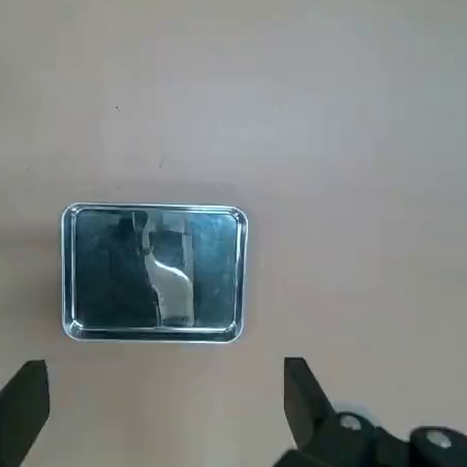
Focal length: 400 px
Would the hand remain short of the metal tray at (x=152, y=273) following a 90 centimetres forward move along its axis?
No
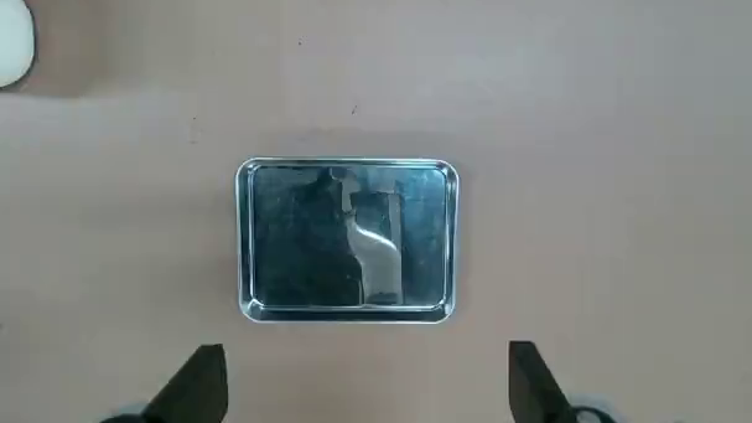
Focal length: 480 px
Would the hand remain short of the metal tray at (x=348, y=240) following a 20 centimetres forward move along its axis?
Yes
